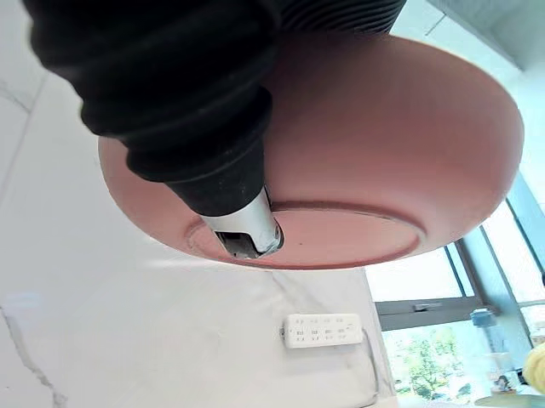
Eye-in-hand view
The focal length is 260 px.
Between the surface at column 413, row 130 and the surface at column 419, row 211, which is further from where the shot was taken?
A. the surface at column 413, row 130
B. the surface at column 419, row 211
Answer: B.
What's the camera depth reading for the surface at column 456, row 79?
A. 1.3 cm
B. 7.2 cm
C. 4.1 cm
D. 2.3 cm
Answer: B.
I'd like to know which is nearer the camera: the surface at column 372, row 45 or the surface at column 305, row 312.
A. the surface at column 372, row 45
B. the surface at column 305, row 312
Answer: A.
